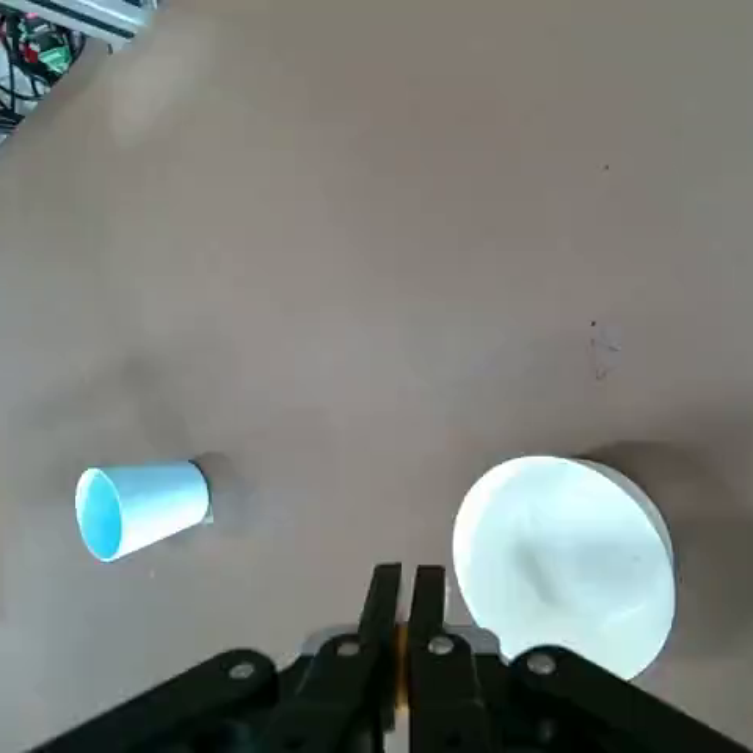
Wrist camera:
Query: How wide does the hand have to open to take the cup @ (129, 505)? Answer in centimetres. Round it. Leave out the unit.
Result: 6
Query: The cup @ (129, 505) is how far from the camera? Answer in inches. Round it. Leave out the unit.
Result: 18
